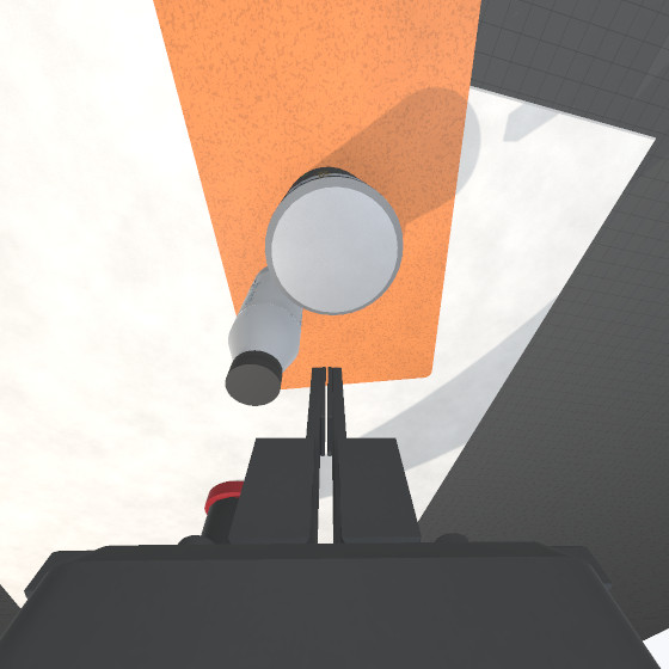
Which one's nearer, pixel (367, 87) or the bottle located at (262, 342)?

bottle located at (262, 342)

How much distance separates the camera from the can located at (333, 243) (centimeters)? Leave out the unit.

15.5

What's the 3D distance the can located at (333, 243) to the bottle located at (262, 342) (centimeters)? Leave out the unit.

7.0

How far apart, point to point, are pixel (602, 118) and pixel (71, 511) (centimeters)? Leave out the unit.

144.5

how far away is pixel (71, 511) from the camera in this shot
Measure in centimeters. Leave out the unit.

45.0

